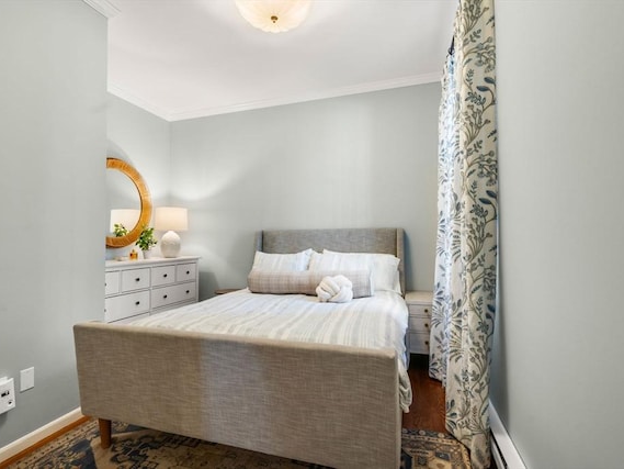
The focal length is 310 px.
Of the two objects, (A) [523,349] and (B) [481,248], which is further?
(B) [481,248]

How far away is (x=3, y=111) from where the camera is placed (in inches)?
61.1

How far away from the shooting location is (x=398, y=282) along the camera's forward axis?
2.86 meters

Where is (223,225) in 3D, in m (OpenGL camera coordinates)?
(-1.08, 0.11, -3.74)

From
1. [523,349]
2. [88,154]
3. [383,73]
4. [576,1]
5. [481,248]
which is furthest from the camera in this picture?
[383,73]

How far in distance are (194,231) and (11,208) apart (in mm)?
2277

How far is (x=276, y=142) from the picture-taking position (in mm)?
3532

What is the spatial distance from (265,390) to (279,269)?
1651mm

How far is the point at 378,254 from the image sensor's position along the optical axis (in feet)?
9.82

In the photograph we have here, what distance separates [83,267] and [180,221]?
1.63m

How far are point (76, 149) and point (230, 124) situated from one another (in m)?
2.03

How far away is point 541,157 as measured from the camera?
1.03 meters

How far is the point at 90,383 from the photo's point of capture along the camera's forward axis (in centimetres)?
158

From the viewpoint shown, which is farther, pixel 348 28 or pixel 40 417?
pixel 348 28

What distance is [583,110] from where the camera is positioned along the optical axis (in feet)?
2.60

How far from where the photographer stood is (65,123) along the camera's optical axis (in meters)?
1.84

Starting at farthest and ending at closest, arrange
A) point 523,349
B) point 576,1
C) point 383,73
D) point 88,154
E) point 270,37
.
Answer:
point 383,73 > point 270,37 > point 88,154 > point 523,349 > point 576,1

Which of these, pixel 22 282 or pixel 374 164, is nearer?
pixel 22 282

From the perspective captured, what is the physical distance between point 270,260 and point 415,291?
1.47 metres

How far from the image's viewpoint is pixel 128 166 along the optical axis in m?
3.25

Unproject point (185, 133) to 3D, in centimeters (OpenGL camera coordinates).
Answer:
(-159, 127, -388)

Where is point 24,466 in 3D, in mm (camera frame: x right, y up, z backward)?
(-1402, -1129, -1482)

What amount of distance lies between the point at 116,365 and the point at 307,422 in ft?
3.27
